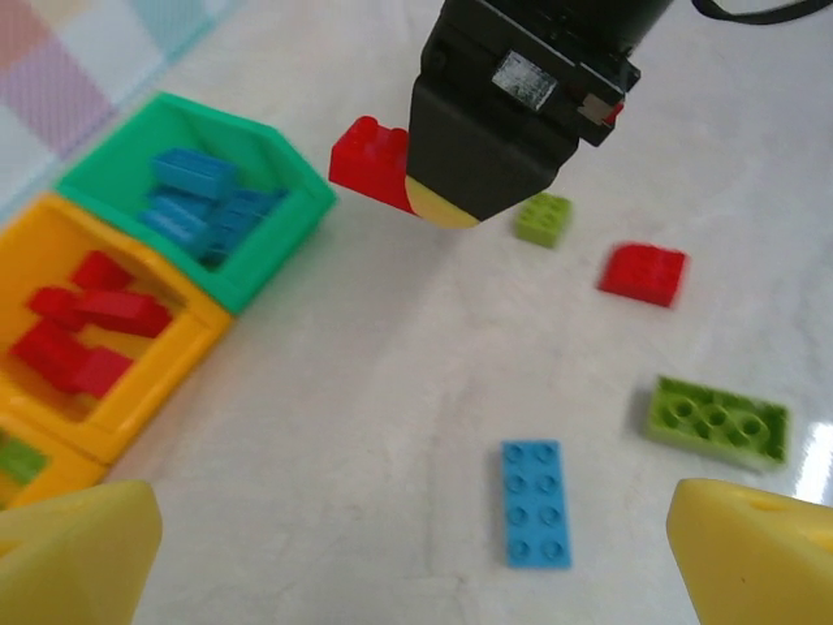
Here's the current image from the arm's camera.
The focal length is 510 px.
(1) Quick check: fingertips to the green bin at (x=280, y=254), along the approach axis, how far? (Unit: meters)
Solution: 0.282 meters forward.
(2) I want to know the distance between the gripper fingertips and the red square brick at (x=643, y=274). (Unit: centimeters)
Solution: 27.5 centimeters from the fingertips.
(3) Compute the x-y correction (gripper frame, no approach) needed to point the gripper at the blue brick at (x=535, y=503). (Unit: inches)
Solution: Move the gripper 2.6 inches right and 5.2 inches down.
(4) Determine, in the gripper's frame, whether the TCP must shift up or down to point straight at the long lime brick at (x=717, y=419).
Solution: Go down.
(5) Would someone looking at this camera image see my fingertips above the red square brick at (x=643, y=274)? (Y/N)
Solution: N.
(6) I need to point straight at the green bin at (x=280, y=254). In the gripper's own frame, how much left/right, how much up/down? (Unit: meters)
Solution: In gripper coordinates, pointing the fingers straight at the green bin at (x=280, y=254) calls for a shift of 0.093 meters left and 0.050 meters down.
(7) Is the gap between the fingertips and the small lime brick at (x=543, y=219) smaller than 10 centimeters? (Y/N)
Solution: N
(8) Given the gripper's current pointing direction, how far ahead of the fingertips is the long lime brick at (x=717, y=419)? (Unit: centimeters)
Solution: 14.9 centimeters or so.
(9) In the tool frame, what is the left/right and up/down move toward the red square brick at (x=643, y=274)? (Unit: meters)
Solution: It's 0.147 meters right and 0.045 meters down.
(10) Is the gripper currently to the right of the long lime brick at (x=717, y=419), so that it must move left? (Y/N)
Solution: N
